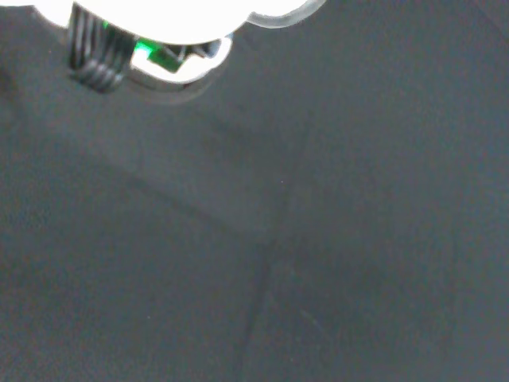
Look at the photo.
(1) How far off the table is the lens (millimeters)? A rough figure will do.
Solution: 304 millimeters
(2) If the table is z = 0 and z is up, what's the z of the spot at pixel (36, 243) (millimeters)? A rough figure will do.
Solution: 0 millimeters
